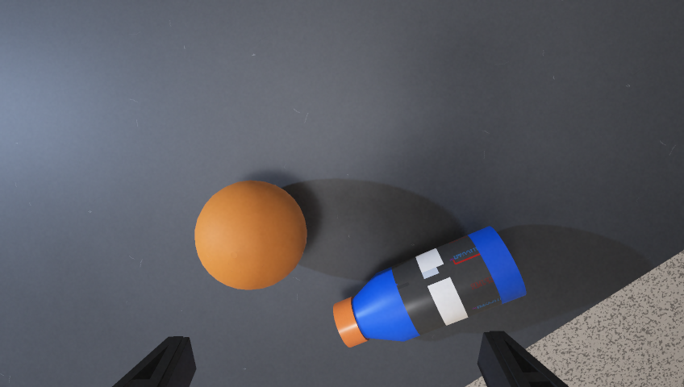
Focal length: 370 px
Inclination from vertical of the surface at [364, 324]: 63°
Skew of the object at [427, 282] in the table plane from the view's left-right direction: 26°
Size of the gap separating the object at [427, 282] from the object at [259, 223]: 4.0 cm
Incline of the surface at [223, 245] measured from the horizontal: 11°
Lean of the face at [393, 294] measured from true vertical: 47°
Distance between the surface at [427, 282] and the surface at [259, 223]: 10.5 cm
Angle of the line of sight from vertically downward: 13°
